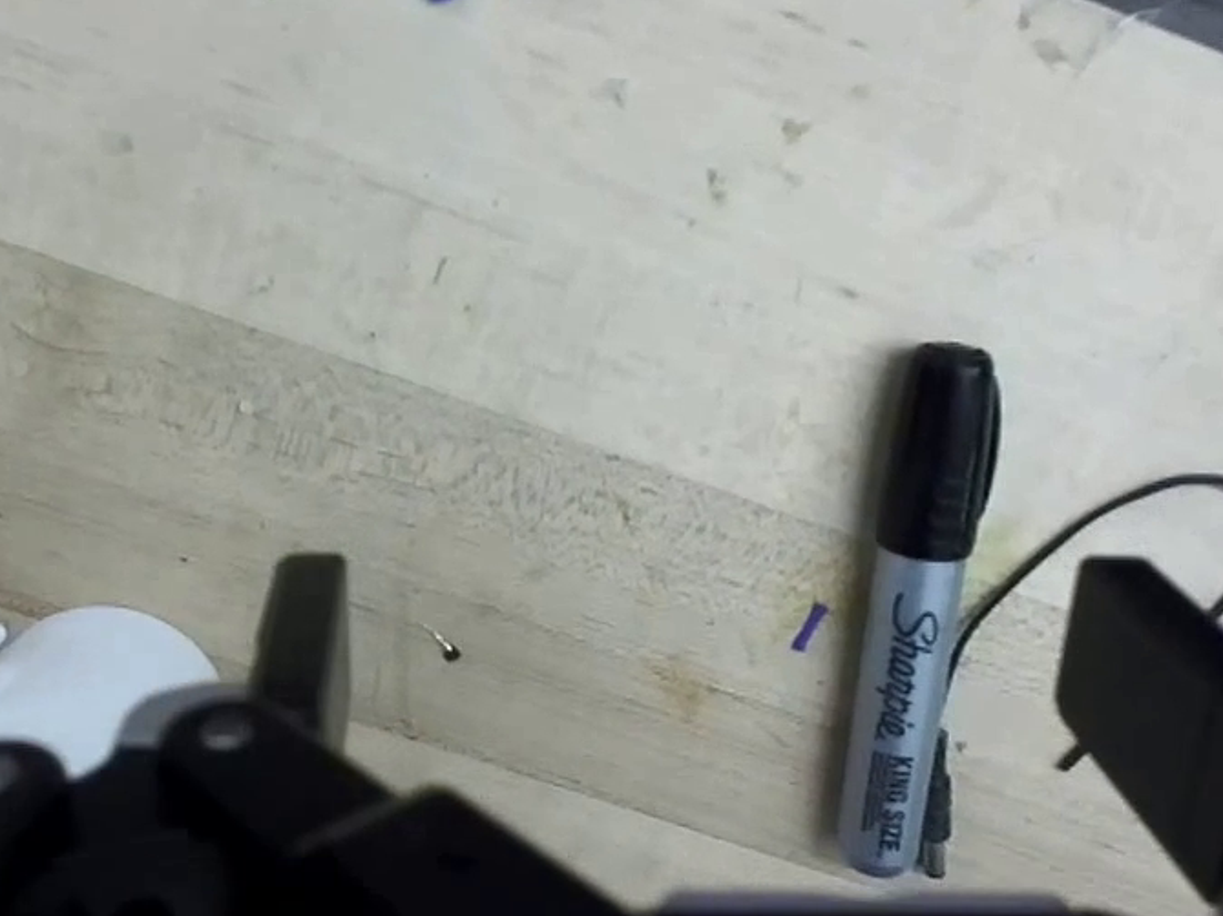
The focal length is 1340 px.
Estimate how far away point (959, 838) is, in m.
0.366
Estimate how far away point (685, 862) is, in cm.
37.0
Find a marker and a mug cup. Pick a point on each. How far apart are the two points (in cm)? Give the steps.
Marker: pixel (908, 628), depth ≈ 32.7 cm
Mug cup: pixel (77, 685), depth ≈ 30.1 cm
Gap in the image plane ≈ 19.6 cm
Depth gap = 32.7 - 30.1 = 2.6 cm
Total distance = √(gap in the image plane² + depth gap²) = √(19.6² + 2.6²) = 19.8 cm
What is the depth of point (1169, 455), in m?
0.335
